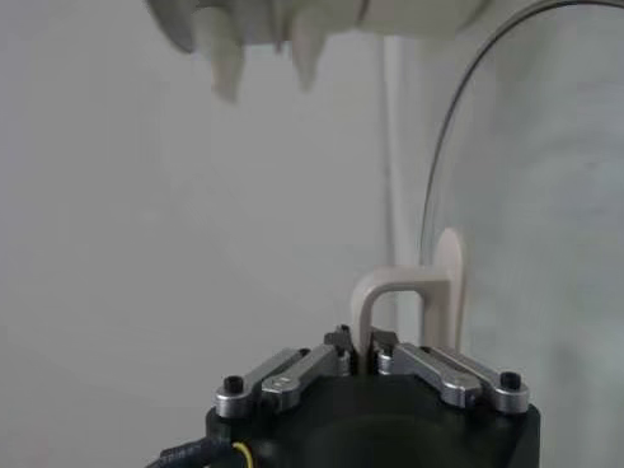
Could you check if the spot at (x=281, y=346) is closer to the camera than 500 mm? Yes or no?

no

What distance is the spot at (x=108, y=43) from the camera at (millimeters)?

570 mm

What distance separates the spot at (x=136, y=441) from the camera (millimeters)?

664 mm

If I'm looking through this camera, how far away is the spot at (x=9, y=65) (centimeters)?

56.9 cm

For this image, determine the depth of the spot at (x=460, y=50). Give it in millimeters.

332 mm

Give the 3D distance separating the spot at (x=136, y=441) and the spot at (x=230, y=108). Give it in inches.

20.9 in

